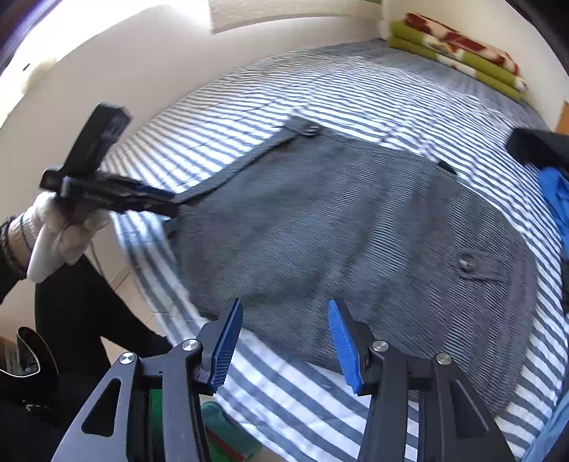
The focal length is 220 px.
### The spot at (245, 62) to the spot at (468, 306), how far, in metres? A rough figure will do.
Approximately 1.00 metres

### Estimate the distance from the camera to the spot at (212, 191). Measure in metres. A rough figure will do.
Approximately 0.27 metres

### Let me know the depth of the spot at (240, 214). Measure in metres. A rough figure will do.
Approximately 0.24 metres

